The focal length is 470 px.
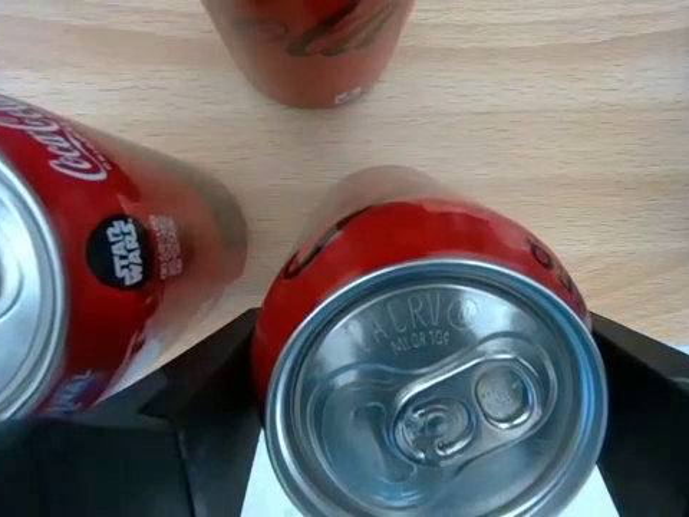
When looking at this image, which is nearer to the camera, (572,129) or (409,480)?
(409,480)

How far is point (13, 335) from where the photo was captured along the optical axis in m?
0.071

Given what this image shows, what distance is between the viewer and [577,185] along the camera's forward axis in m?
0.196

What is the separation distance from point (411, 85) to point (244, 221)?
87mm

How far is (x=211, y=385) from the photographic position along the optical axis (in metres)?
0.074

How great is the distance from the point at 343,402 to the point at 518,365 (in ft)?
0.093

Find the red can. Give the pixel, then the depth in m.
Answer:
(431, 381), 0.072 m

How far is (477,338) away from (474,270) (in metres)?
0.011

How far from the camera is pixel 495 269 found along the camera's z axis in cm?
7.0

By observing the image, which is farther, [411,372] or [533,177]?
[533,177]

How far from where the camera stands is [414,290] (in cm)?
7.2

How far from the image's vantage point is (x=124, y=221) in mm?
83

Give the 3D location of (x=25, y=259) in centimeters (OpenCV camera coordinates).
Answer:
(-4.7, 0.0, 7.1)

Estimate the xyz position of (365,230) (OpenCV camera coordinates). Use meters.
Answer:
(0.004, -0.005, 0.079)

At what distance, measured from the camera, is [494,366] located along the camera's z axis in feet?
0.237

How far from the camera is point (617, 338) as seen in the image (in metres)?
0.082

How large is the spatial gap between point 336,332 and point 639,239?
7.27 inches
